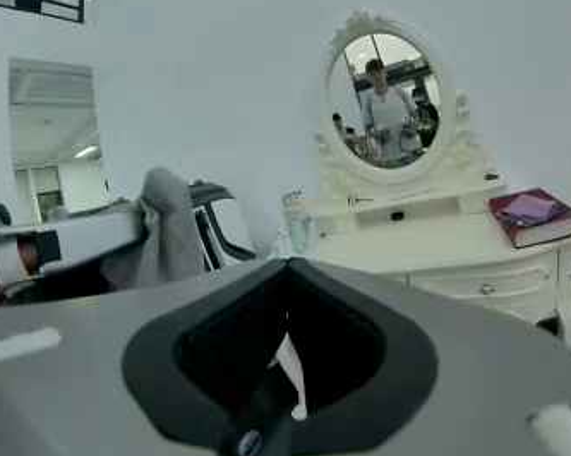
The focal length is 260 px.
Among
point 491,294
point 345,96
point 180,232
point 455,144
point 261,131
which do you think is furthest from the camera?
point 261,131

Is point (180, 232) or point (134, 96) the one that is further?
point (134, 96)

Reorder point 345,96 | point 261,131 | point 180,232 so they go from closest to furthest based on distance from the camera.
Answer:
1. point 180,232
2. point 345,96
3. point 261,131

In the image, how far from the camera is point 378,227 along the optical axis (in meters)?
1.025

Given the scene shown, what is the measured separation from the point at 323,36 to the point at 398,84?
0.389 meters

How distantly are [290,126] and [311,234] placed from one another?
0.492 m

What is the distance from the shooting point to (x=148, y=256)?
186 millimetres

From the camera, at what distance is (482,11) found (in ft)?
1.928

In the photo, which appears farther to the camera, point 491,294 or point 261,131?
point 261,131

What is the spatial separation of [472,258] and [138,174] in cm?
200.4

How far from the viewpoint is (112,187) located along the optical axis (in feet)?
6.639

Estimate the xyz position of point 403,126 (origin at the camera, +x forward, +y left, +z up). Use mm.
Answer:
(941, -491, 392)

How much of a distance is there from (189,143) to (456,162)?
136.6cm

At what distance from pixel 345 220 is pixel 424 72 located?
0.676 meters

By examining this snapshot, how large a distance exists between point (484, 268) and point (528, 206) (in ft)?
0.685

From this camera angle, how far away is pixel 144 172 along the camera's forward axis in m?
1.711

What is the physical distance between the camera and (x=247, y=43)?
40.72 inches

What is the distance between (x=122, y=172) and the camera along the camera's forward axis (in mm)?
1867

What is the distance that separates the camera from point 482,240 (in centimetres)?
66.7

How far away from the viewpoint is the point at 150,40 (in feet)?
4.345

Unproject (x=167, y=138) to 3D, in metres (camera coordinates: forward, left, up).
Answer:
(1.494, 0.762, 0.532)

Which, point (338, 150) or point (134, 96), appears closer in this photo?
point (338, 150)

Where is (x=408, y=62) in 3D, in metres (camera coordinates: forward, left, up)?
(0.821, -0.507, 0.628)
